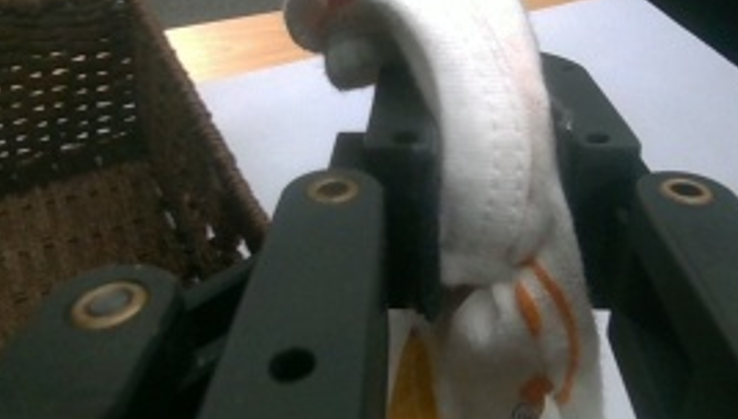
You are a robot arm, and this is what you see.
The camera's distance to pixel [381, 158] comes out to 85 mm.
The actual distance between the basket at [17, 188] and pixel [235, 172] is close to 174 mm.
In the depth comparison of the cloth at [458, 48] and the basket at [17, 188], the closer one is the cloth.
The straight-line distance between the cloth at [458, 48] and pixel [439, 414] is 60 mm.
From where the picture was taken, pixel [439, 414] is about 102 mm away.
As the crow flies, pixel [582, 62] to pixel [464, 296] is 547 mm.
From the camera's viewpoint, the closer of pixel [70, 191] and pixel [235, 172] is pixel [235, 172].
